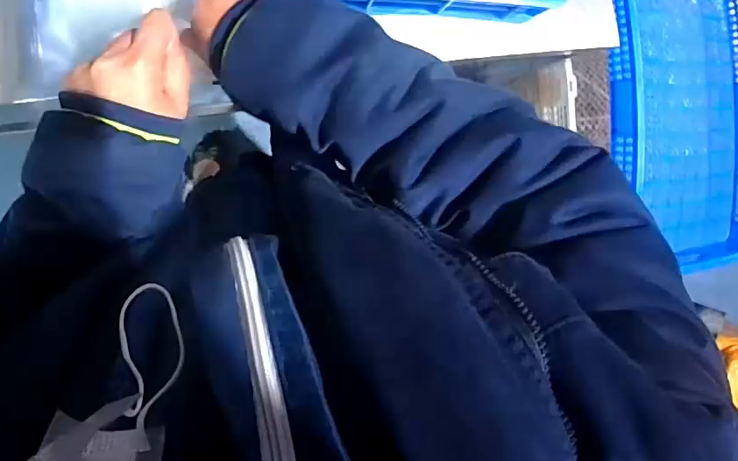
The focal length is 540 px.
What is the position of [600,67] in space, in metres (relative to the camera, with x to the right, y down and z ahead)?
(0.540, -0.313, 1.095)

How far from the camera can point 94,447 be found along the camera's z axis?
0.571 ft

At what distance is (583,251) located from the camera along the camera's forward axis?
0.913ft

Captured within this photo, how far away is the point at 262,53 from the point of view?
0.34 meters

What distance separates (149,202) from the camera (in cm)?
33.5

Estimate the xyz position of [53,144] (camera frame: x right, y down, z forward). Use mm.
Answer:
(-197, -51, 295)

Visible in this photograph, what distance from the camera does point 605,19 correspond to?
0.74 meters

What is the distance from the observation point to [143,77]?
0.31 meters

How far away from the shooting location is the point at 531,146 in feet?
1.07

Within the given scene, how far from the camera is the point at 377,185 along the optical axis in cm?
36.3

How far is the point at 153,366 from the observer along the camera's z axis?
20.8 cm
